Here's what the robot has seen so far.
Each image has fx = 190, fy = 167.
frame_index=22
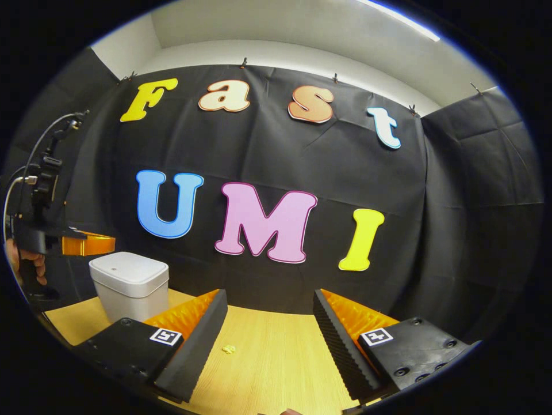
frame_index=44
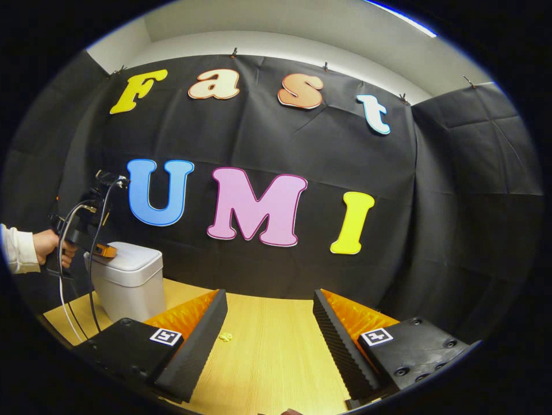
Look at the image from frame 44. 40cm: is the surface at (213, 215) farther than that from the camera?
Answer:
yes
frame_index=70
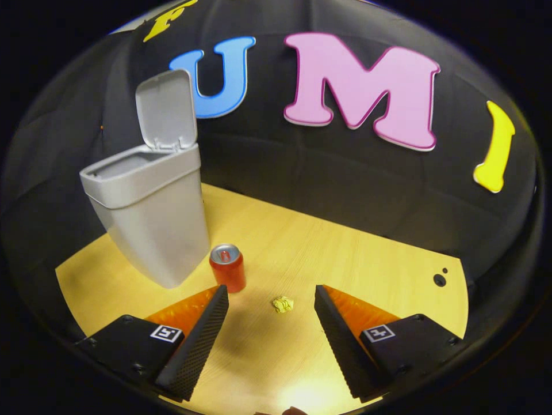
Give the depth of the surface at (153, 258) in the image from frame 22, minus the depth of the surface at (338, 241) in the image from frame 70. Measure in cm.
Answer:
16.0cm
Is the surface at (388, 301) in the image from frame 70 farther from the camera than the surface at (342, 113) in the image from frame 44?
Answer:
no
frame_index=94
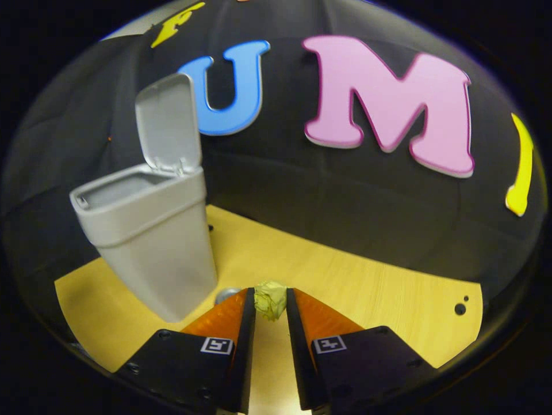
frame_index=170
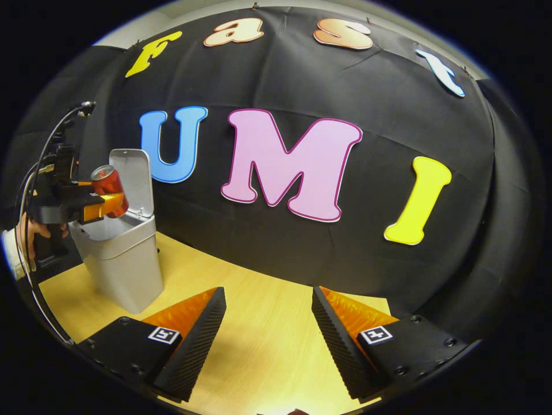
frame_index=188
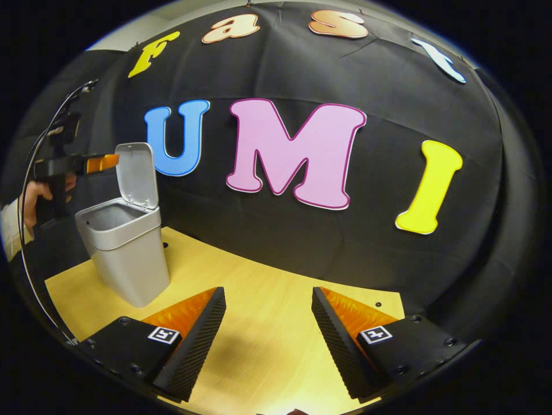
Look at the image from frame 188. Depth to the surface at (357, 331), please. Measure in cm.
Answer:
7.1cm
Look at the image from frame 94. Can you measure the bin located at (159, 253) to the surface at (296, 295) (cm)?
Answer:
18.9cm
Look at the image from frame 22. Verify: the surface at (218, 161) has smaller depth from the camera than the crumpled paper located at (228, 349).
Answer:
no
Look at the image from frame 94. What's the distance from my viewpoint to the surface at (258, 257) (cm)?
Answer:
46.0cm
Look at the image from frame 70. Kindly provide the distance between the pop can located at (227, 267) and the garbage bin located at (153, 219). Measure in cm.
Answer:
15.3cm
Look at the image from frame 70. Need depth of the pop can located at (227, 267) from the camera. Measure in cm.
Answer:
28.7cm
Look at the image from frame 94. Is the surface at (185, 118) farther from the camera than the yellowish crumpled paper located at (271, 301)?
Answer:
yes
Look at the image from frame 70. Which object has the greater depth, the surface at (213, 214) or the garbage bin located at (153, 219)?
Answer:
the surface at (213, 214)
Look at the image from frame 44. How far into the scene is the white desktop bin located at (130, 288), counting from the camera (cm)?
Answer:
28.5cm
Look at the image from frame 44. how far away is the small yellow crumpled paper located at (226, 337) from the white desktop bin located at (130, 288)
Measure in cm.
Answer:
36.3cm
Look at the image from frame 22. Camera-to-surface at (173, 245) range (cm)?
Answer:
64.0cm
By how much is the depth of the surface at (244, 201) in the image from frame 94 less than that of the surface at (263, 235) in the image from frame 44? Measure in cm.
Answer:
13.9cm
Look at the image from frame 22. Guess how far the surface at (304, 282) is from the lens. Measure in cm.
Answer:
68.2cm
